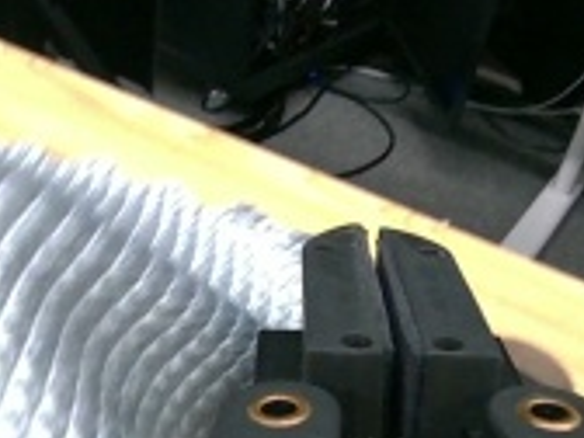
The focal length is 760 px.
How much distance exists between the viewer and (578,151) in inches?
59.27

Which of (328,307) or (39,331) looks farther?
(39,331)

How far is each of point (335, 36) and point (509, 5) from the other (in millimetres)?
424

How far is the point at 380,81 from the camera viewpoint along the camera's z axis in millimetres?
1966

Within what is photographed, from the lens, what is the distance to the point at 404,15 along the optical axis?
1857mm

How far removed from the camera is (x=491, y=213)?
154.4 centimetres

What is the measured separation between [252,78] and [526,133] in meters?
0.686

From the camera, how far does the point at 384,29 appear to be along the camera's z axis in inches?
78.20

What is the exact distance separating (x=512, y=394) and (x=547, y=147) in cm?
182.0

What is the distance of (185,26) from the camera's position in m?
1.541

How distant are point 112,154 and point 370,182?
1.186m

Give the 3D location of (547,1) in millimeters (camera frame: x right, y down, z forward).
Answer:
(599, -507, 1787)

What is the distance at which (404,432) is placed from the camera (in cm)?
8.0

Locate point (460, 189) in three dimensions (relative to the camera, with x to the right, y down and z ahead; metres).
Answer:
(0.358, -0.061, 1.601)

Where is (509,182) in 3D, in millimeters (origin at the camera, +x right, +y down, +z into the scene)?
(473, -78, 1641)

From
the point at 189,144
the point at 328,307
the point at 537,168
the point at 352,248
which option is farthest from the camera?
the point at 537,168

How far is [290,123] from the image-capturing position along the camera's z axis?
68.48 inches

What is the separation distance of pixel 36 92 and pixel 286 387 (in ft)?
1.408

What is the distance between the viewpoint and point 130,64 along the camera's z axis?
5.055ft

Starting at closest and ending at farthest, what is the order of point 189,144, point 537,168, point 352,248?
point 352,248 → point 189,144 → point 537,168

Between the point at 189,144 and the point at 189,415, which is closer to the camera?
the point at 189,415

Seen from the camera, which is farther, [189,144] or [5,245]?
[189,144]

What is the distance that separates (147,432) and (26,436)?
1.7 cm
